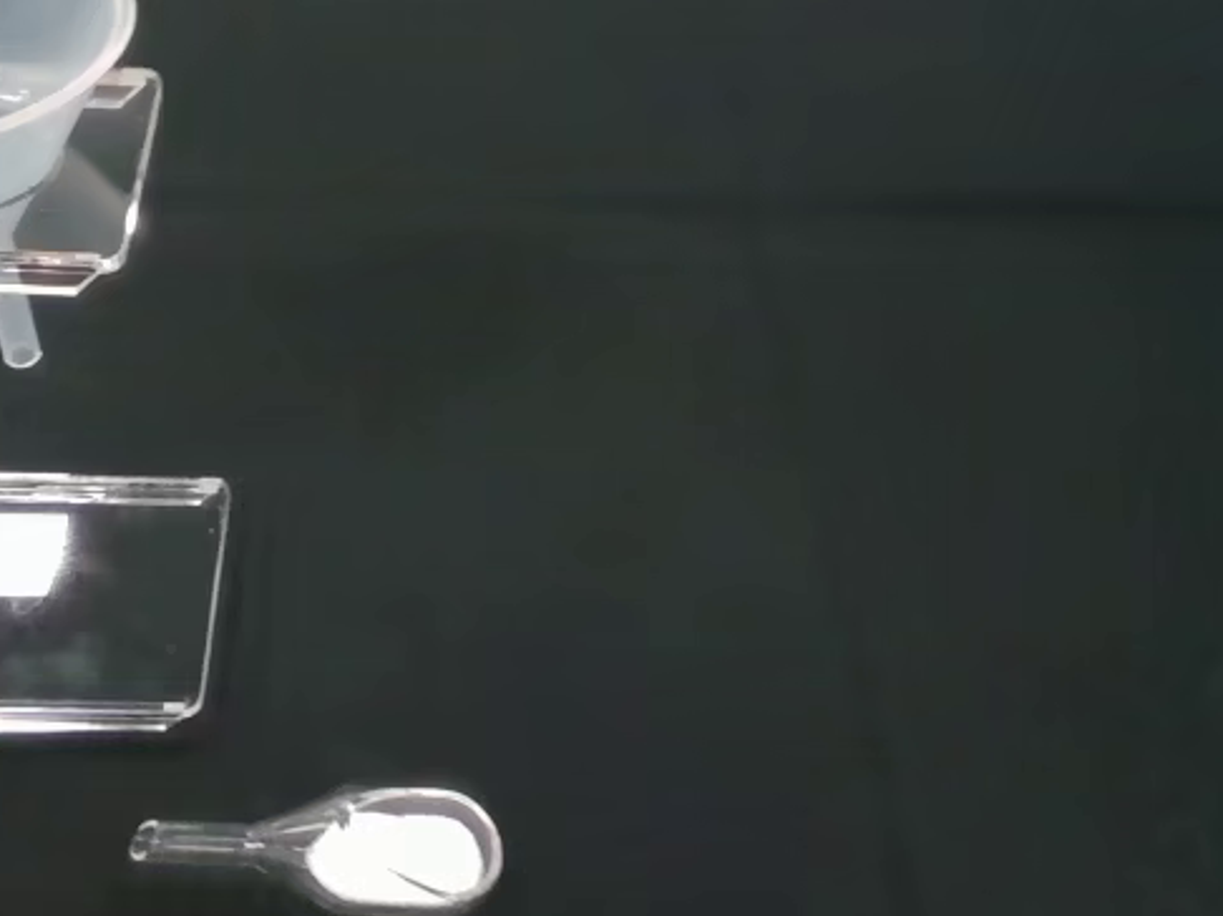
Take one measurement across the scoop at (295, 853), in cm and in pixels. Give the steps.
Actual size ≈ 10.9 cm
Endpoints: (129, 853), (502, 853)
Size in pixels = 502 - 129 = 373 px
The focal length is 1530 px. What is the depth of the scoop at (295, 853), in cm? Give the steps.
Depth = focal length · actual size / size in pixels = 1530 · 10.9 / 373 = 44.7 cm
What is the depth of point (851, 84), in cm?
72.8
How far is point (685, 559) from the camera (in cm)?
53.5
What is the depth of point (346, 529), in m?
0.538
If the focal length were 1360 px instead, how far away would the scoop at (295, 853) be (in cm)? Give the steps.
Depth = focal length · actual size / size in pixels = 1360 · 10.9 / 373 = 39.7 cm
